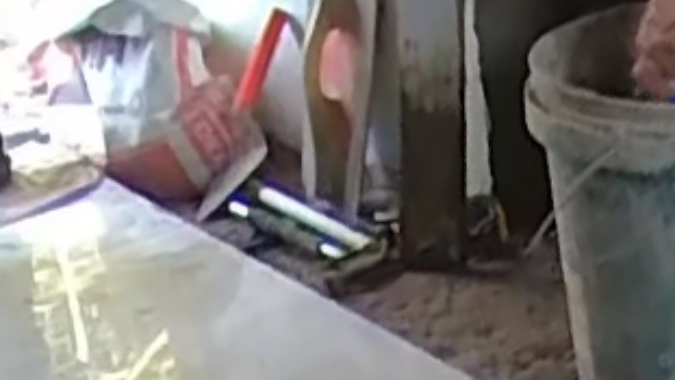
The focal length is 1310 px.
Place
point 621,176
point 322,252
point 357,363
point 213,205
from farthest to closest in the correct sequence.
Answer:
point 213,205 > point 322,252 > point 357,363 > point 621,176

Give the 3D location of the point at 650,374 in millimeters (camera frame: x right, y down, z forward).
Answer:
(246, 146, 1026)

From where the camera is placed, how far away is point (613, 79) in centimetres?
110.0

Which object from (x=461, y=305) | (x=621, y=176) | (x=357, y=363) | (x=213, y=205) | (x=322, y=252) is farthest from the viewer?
(x=213, y=205)

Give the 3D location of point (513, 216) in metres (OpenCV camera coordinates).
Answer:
(0.194, 0.029, 1.444)

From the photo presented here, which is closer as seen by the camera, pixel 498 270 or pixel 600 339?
pixel 600 339

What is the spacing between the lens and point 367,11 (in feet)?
4.92

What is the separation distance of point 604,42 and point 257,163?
0.70 m

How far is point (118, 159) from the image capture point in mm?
1870

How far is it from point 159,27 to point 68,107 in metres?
0.33

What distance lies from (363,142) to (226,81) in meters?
0.42

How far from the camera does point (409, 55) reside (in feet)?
4.40

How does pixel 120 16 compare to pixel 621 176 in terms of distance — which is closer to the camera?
pixel 621 176

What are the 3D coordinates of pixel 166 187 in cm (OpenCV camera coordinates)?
(-25.6, -0.3, 198.3)

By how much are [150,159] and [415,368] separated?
78.5 cm

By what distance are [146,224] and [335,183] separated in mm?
239

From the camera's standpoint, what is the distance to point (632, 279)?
99.8 centimetres

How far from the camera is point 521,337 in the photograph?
4.130 ft

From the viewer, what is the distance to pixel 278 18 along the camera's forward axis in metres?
1.56

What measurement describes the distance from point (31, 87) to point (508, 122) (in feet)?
5.72

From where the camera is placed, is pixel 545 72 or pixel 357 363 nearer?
pixel 545 72

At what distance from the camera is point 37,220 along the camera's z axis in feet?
5.74

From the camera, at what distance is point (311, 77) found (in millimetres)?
1436
